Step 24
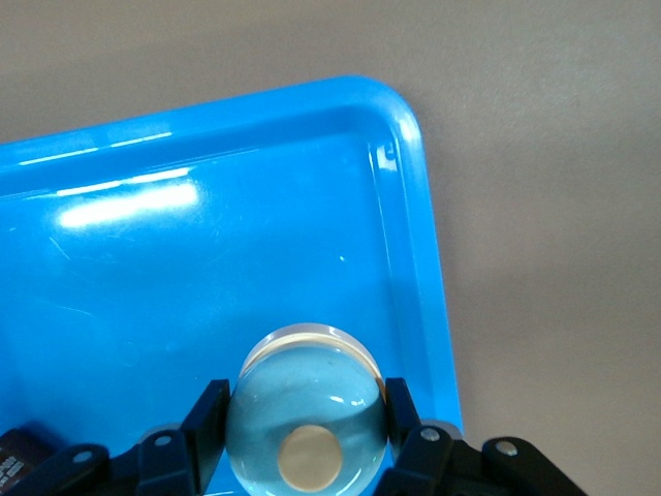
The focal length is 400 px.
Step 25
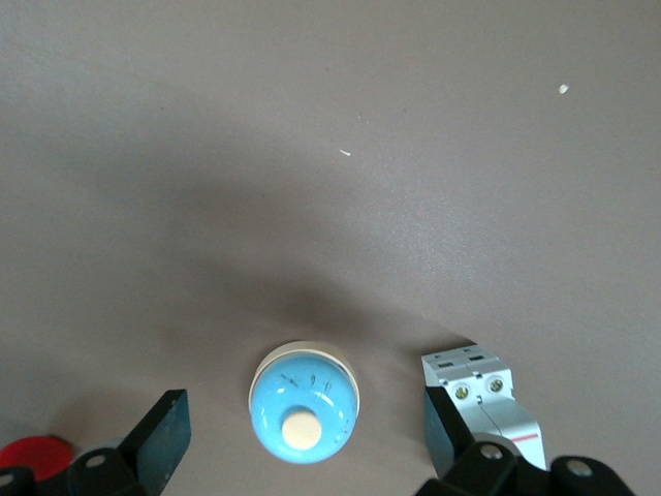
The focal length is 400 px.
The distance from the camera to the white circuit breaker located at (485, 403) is 19.6 centimeters.
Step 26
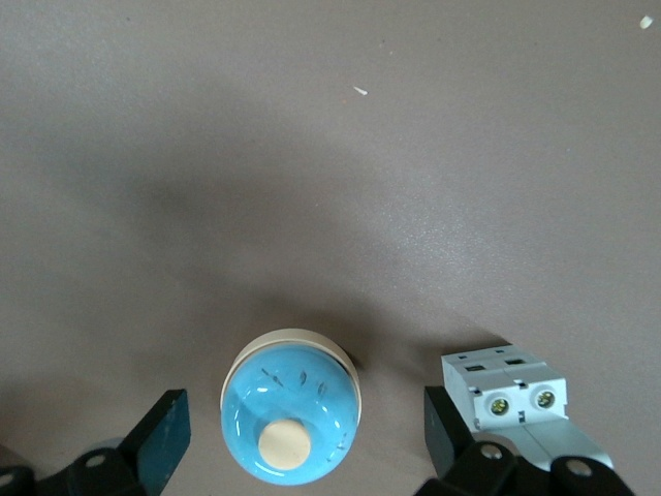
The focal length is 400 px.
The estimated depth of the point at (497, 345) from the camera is 18.9 centimeters.
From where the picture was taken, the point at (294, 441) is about 14.9 centimeters away.
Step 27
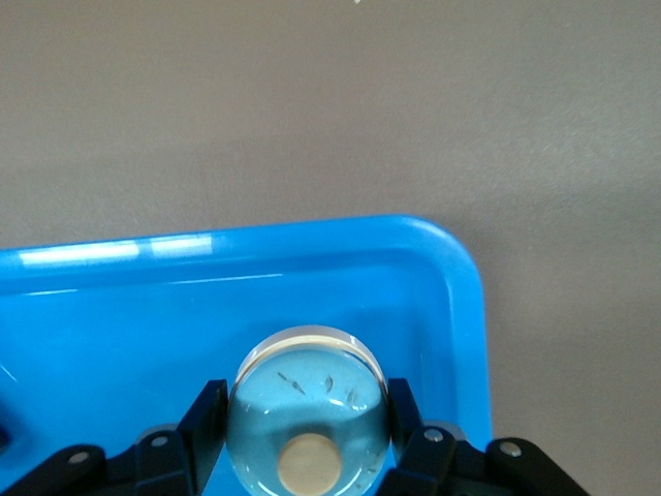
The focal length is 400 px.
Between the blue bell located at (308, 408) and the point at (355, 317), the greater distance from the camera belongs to the point at (355, 317).
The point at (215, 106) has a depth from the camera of 20.0 centimeters.
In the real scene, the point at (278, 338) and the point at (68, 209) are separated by 14.3 centimeters, point to point.
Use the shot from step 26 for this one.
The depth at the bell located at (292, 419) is 15.1 centimeters.
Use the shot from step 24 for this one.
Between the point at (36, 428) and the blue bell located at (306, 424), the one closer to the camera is the blue bell located at (306, 424).
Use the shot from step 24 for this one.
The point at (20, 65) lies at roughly 22.7 centimeters from the camera.
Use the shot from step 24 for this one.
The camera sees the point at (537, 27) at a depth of 21.6 centimeters.
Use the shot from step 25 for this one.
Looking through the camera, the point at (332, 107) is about 22.1 centimeters away.
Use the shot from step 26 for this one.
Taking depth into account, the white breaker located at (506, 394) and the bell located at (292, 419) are 8.1 centimeters apart.
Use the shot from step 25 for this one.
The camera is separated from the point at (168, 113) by 21.9 centimeters.
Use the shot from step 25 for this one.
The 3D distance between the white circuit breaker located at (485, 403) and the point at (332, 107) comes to 17.4 centimeters.
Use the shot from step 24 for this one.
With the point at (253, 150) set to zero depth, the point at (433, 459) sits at -12.7 centimeters.
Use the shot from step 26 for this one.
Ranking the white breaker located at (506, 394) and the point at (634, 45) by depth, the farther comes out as the point at (634, 45).
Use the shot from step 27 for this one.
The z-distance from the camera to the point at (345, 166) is 19.6 centimeters.
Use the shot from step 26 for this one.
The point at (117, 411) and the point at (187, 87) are 15.4 centimeters apart.
